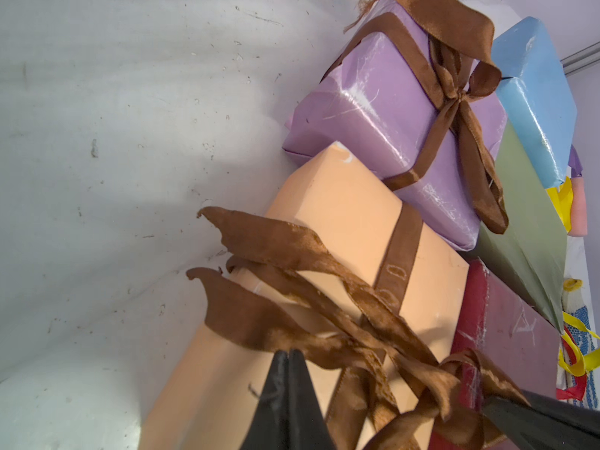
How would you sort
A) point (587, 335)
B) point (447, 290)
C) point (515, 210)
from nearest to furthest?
point (447, 290)
point (515, 210)
point (587, 335)

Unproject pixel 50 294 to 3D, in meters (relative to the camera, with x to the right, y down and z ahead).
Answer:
(-0.120, 0.031, 0.118)

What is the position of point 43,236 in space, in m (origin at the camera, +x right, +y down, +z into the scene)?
(-0.125, 0.005, 0.119)

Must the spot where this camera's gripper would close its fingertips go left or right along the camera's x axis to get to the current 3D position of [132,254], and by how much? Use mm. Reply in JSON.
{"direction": "left", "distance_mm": 90}

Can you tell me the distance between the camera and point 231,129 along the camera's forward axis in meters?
0.17

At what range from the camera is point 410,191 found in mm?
154

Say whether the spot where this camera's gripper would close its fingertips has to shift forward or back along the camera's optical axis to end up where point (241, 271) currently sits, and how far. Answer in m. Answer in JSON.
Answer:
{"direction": "forward", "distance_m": 0.025}

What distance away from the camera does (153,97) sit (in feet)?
0.49

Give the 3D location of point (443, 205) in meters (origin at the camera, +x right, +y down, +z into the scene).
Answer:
(0.088, -0.011, 0.159)

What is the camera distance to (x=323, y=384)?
110 mm

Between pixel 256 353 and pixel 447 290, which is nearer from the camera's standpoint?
pixel 256 353

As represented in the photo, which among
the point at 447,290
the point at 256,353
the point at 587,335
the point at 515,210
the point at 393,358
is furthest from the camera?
the point at 587,335

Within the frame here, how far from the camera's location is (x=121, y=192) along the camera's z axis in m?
0.14

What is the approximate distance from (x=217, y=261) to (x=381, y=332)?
102 mm

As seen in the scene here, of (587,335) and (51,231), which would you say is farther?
(587,335)

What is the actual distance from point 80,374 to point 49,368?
0.01m

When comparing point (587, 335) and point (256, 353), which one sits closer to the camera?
point (256, 353)

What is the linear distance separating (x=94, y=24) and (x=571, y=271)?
0.74 m

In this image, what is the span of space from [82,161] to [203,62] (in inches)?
3.76

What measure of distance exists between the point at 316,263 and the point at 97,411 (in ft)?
0.42

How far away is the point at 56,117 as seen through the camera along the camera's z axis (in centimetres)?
12.6

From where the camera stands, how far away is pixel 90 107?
0.438 feet

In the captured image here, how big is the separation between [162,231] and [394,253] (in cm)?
13.4

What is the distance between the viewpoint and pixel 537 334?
208mm

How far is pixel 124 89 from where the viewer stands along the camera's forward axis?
0.14 metres

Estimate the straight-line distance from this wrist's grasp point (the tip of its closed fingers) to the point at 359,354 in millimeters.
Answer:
34

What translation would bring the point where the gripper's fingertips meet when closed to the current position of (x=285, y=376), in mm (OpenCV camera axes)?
(-2, -5, -16)
